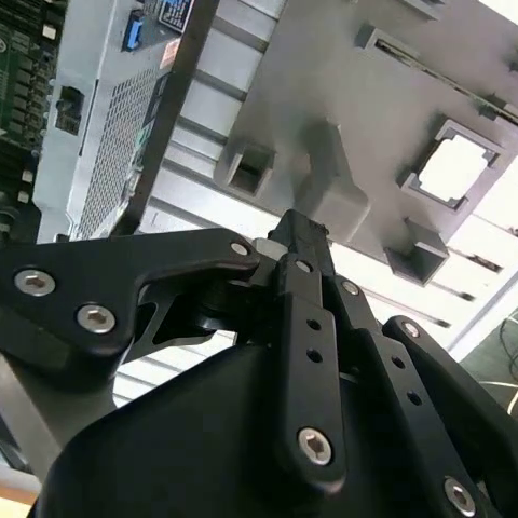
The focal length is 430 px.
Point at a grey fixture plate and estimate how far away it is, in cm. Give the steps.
Location: (316, 76)
Opposite edges: (264, 57), (507, 165)
Span in pixels = sqrt((507 - 264)**2 + (165 - 57)**2) = 266 px
Actual span ~ 21.6 cm
Distance = focal length * actual span / span in pixels = 430 * 21.6 / 266 = 34.9 cm
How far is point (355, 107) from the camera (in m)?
0.331
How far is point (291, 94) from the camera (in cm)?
32.9
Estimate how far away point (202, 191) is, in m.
0.379
